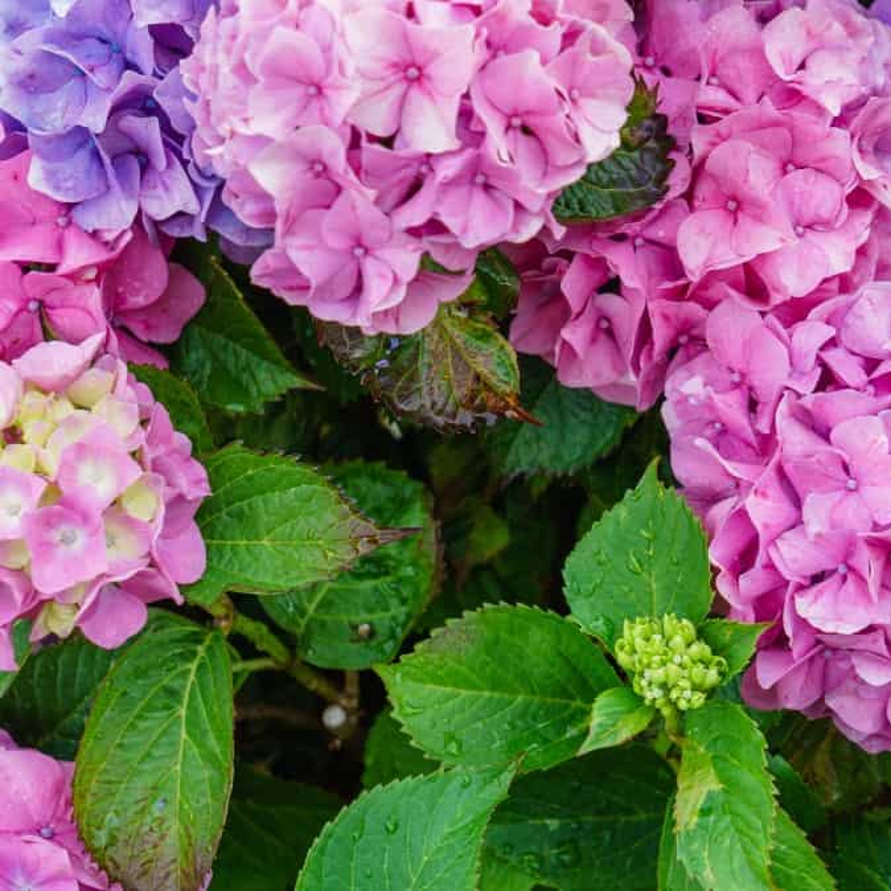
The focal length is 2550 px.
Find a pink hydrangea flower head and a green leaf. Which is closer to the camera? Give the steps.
Pink hydrangea flower head: pixel (406, 93), depth ≈ 78.8 cm
Green leaf: pixel (500, 688), depth ≈ 87.0 cm
Comparison: 78.8 < 87.0
Closer to the camera: pink hydrangea flower head
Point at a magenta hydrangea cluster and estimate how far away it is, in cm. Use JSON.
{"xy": [875, 508], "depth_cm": 83.6}
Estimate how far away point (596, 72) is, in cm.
81.4
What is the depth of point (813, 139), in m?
0.895
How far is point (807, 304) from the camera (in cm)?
90.1
